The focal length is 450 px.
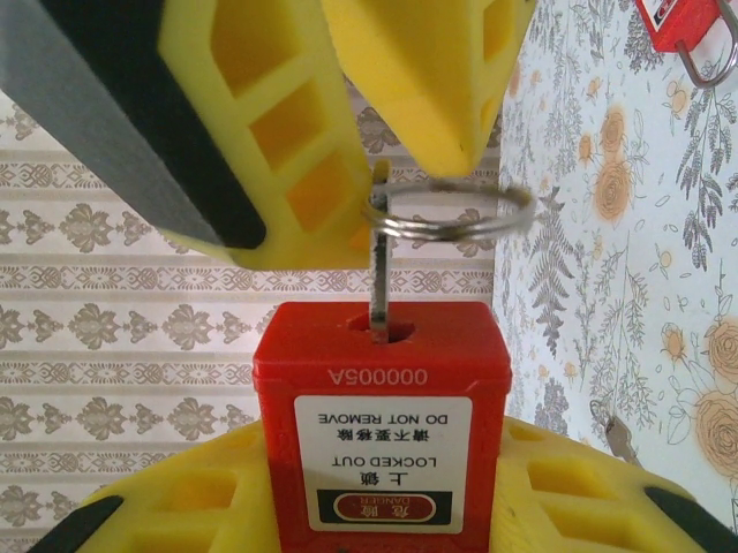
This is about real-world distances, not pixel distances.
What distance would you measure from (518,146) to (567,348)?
24.6 cm

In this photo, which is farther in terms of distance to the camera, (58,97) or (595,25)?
(595,25)

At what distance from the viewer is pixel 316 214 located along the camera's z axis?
0.061m

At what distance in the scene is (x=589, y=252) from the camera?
348mm

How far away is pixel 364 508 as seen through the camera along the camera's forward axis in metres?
0.075

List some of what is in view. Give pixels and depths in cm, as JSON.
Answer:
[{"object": "silver key", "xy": [379, 294], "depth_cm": 6.9}, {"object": "red padlock", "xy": [381, 427], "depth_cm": 6.8}]

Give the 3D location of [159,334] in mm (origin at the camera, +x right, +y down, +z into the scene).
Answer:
(-310, 84, 650)

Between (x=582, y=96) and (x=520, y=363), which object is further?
(x=520, y=363)

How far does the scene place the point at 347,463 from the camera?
0.234ft

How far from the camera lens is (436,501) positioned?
0.074 meters

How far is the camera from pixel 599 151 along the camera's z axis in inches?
13.24

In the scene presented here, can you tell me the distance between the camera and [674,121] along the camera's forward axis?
25.5cm

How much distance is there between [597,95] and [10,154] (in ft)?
2.367

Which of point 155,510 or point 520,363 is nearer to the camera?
point 155,510

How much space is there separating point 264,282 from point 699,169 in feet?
1.727

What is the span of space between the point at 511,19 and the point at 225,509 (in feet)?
0.304

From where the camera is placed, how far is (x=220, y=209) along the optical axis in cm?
4.9

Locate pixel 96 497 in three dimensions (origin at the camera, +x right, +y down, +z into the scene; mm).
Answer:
(-41, 32, 65)
